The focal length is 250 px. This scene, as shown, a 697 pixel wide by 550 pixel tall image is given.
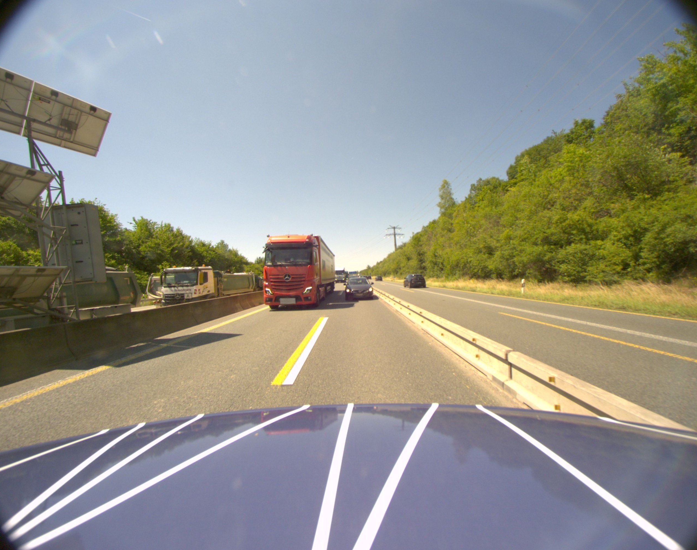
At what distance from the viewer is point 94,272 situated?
6.63m

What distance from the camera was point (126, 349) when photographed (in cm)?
629

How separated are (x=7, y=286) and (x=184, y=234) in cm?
5963

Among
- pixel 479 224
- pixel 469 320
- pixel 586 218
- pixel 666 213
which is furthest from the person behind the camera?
pixel 479 224

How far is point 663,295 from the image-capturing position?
9.88 meters

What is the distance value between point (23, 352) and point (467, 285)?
79.4ft

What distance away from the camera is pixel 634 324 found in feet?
23.0

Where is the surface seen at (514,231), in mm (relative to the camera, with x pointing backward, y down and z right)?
(-23004, -3971, 15304)

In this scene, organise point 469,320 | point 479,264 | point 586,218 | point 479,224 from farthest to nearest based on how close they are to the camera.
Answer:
point 479,224
point 479,264
point 586,218
point 469,320

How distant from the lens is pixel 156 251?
4027 cm

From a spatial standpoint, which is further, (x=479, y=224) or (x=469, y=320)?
(x=479, y=224)

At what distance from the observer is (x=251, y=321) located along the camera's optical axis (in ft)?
32.7

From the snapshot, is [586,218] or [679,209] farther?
[586,218]

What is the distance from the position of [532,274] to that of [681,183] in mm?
7414

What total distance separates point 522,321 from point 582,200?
577 inches

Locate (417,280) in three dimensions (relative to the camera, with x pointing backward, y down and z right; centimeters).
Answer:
(-2454, 55, 685)

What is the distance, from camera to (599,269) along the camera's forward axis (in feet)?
42.3

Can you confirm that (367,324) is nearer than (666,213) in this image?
Yes

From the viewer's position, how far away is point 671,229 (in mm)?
9955

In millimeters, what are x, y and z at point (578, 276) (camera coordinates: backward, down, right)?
(-13799, 104, 12843)

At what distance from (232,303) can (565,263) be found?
18745mm

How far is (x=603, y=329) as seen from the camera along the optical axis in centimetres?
662

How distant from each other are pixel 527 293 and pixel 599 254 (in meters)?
4.07
